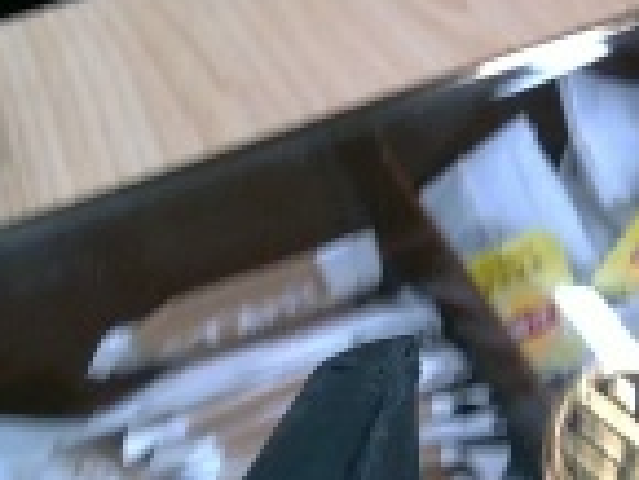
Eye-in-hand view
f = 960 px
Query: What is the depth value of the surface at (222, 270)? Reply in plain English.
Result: The distance between the lens and the surface at (222, 270) is 25 centimeters.
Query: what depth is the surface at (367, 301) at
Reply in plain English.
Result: The surface at (367, 301) is at a depth of 22 centimeters.
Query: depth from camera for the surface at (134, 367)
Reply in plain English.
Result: From where the picture was taken, the surface at (134, 367) is about 22 centimeters away.
